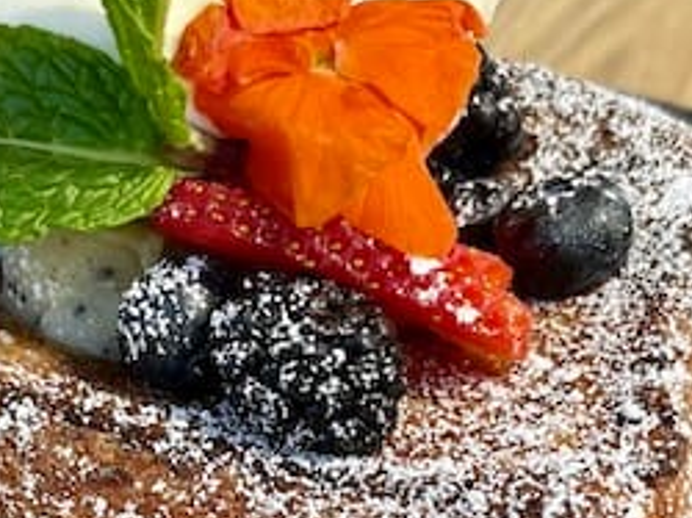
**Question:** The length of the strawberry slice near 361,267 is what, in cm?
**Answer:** 4.3 centimetres

